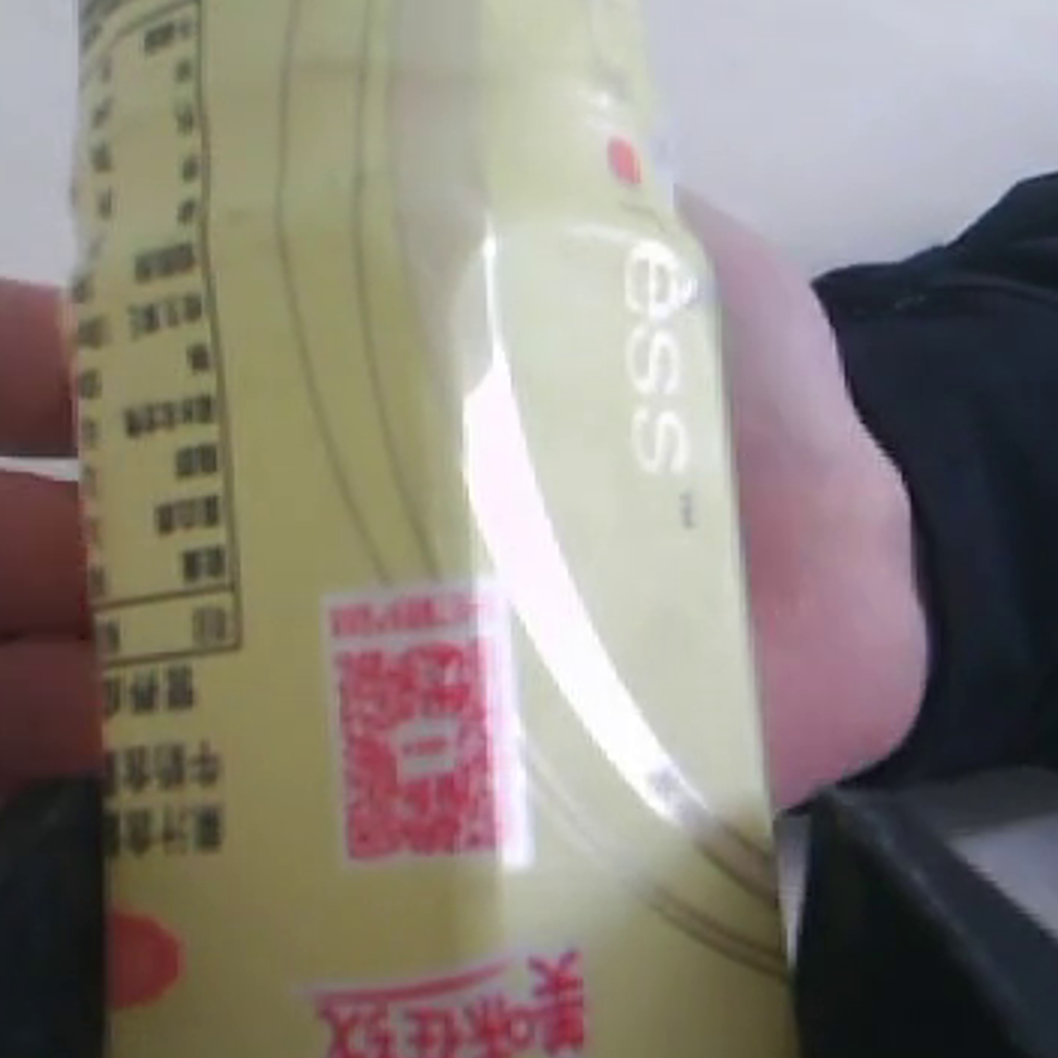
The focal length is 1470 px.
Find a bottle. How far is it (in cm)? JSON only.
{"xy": [452, 972], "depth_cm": 9.7}
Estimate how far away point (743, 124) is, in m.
0.38
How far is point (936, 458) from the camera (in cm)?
22.0
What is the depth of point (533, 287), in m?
0.10
